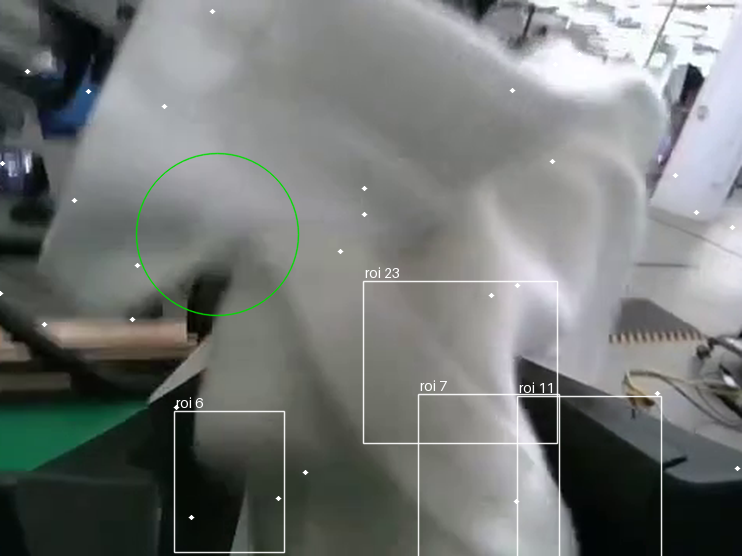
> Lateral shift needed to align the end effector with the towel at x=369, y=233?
Compared with the fingertips, the towel at x=369, y=233 sits off to the side by 0.4 cm to the left.
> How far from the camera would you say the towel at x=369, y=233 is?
The camera sees the towel at x=369, y=233 at a depth of 8.4 cm.
